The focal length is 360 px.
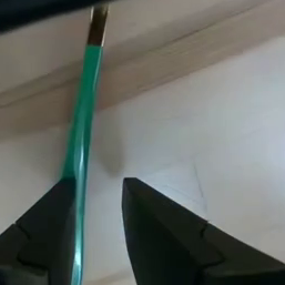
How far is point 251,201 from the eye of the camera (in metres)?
0.139

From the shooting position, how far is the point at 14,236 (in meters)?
0.065

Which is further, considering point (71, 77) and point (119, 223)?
point (119, 223)

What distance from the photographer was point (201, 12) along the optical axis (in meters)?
0.103

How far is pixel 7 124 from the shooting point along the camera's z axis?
3.89 inches

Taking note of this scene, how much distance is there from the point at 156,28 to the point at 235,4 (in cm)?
2.3

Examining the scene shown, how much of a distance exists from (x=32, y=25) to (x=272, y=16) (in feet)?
0.222

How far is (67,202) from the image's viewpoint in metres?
0.086

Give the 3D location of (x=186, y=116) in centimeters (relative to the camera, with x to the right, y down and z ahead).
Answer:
(1.3, -0.8, 11.6)

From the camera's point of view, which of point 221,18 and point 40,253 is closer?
point 40,253

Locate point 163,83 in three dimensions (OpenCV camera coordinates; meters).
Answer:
(0.006, -0.017, 0.109)

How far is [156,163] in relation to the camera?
0.121m

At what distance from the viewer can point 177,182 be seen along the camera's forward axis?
0.414 feet

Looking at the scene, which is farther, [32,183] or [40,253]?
[32,183]

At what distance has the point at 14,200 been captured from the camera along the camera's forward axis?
0.370ft

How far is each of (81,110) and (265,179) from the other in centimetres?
7.2
